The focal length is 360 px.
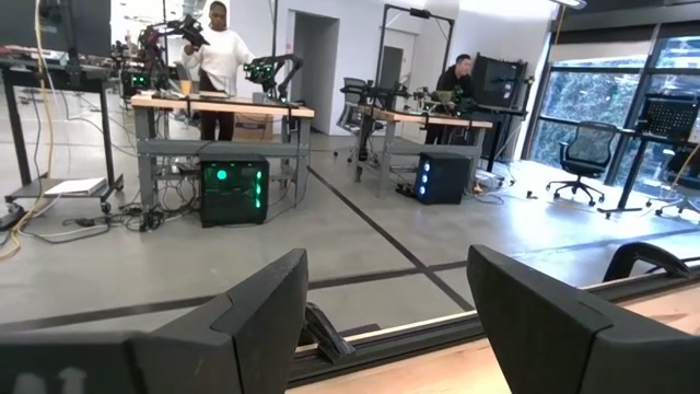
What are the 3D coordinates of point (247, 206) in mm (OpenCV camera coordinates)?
(-793, 43, 2652)

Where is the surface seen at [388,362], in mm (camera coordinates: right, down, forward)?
(34, 155, 339)

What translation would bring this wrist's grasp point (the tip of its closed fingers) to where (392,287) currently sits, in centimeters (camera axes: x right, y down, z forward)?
(21.1, 47.9, 193.0)

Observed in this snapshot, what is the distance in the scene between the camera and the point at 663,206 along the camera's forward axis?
411.6 centimetres

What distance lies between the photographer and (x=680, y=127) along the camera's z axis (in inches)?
132.99

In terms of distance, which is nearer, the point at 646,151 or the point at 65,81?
the point at 65,81

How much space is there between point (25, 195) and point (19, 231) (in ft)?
1.11

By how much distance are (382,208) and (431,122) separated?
895 millimetres

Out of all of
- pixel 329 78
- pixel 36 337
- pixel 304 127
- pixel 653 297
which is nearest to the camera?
pixel 36 337

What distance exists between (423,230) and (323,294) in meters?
1.25

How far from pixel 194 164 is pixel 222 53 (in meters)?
1.22

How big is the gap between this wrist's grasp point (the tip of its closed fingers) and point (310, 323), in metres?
0.25

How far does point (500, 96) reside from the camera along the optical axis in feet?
12.62

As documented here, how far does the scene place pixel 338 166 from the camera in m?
4.45

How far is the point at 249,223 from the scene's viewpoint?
2.67 meters

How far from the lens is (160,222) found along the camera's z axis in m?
2.52

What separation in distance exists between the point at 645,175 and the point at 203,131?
4.95 m

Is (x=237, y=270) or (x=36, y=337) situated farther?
(x=237, y=270)

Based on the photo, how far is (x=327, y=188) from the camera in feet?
11.86

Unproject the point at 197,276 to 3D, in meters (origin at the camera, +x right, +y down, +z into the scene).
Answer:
(-0.868, 0.421, 1.961)

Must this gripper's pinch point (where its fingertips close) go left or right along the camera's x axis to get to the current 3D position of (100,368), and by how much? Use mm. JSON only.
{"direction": "left", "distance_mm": 36}

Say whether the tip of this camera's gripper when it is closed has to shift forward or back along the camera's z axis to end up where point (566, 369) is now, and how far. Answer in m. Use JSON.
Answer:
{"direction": "back", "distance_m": 0.045}

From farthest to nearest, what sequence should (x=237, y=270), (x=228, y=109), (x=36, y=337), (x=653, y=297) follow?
1. (x=228, y=109)
2. (x=237, y=270)
3. (x=653, y=297)
4. (x=36, y=337)

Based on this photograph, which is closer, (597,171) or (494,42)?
(597,171)

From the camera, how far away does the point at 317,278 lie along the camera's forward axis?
6.711 ft

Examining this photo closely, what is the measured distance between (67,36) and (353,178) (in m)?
2.66

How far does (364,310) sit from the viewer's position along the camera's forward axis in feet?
5.95
